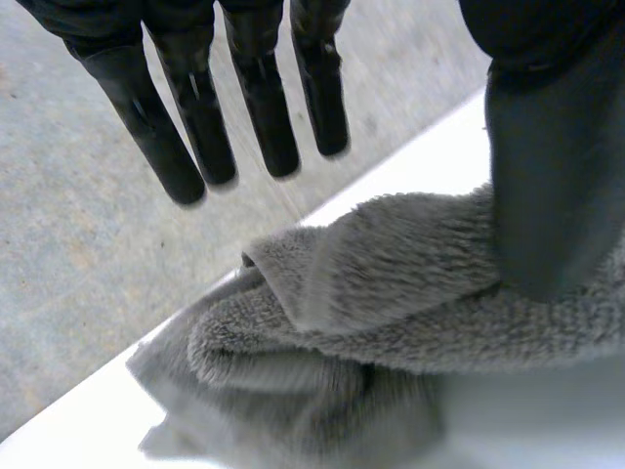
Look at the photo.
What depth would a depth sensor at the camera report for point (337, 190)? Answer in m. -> 0.692 meters
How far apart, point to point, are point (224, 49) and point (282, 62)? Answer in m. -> 0.097 meters
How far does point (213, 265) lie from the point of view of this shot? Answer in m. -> 0.622 meters
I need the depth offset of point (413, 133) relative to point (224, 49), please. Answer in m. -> 0.136 meters
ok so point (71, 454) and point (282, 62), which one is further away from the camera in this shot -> point (282, 62)
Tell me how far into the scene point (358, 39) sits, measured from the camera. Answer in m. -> 0.693 meters
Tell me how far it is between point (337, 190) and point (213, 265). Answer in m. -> 0.253 meters
